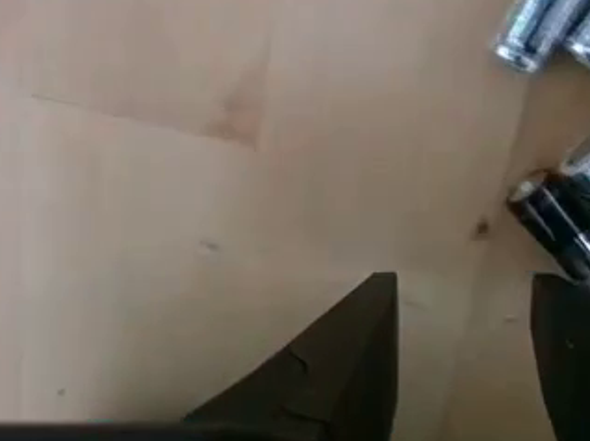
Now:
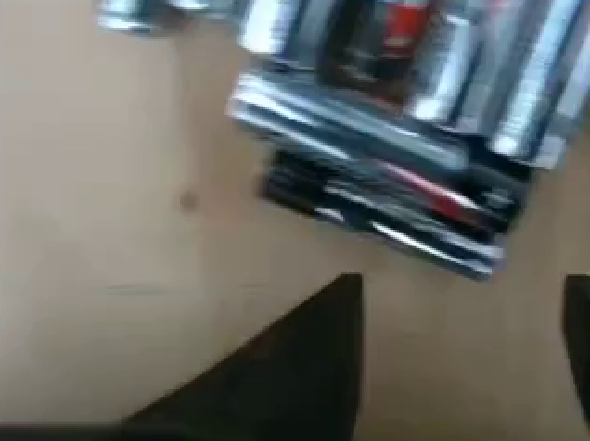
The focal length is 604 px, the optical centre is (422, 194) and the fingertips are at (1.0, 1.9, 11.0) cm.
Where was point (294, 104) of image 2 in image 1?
out of view
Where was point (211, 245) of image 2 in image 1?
[485, 275]
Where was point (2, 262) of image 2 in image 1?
[280, 244]
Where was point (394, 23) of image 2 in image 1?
out of view
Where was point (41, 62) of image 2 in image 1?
[402, 68]
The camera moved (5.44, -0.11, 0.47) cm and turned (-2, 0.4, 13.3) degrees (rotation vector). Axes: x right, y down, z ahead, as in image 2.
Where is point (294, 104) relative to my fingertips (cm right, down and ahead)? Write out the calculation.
In image 1: out of view, so can't triangulate
Depth ≈ 9.4 cm
Right of the camera = (x − centre x) × depth / focal length = (294 − 422) × 9.4 / 604 = -2.0 cm
Down from the camera = (y − centre y) × depth / focal length = (104 − 194) × 9.4 / 604 = -1.4 cm
From the fingertips = (right, down, depth) − fingertips = (-2.0, -1.4, 9.4) − (1.0, 1.9, 11.0) = (-3.0, -3.3, -1.6) cm
Is that point where the fingertips would close? no
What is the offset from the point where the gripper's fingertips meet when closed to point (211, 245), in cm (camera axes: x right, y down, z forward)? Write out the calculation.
In image 1: (485, 275)
Lens distortion: small
Corrected for the turn = (485, 275) rotated by (2, -0.4, -13.3) degrees = (495, 238)
Disparity in x = 495 − 211 = 284 px
Pixels from centre = 495 − 422 = 73 px
Depth = (focal length × move right − pixels from centre × move ahead) / disparity = (604 × 5.44 − 73 × 0.47) / 284 = (3285.76 − 34.31) / 284 = 3251.45 / 284 = 11.4 cm
Right of the camera = (x − centre x) × depth / focal length = (211 − 422) × 11.4 / 604 = -4.0 cm
Down from the camera = (y − centre y) × depth / focal length = (245 − 194) × 11.4 / 604 = 1.0 cm
From the fingertips = (right, down, depth) − fingertips = (-4.0, 1.0, 11.4) − (1.0, 1.9, 11.0) = (-5.0, -0.9, 0.4) cm
Is that point where the fingertips would close? no
